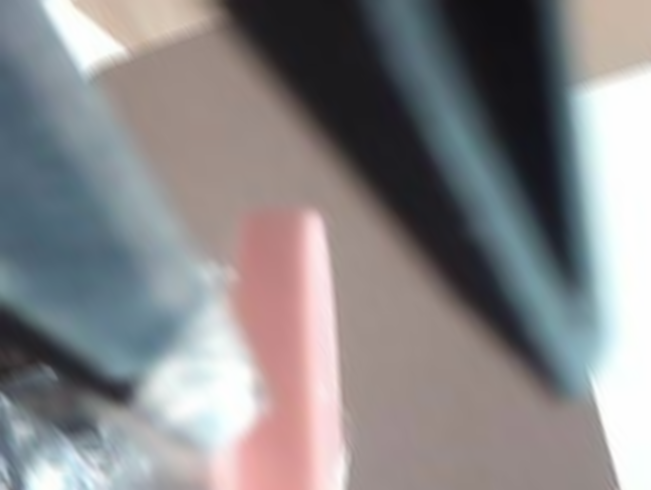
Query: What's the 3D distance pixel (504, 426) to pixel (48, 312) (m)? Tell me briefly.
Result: 0.563 m
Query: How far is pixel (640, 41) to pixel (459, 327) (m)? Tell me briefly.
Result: Roughly 1.635 m in a straight line.
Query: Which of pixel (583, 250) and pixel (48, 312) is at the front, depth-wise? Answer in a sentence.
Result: That's pixel (583, 250).
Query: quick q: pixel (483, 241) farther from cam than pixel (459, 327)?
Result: No
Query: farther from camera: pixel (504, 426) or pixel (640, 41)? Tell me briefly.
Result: Pixel (640, 41), by depth.
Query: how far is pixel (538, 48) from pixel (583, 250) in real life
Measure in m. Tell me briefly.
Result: approx 0.017 m
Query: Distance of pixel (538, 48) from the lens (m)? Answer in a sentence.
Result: It's 0.084 m away.
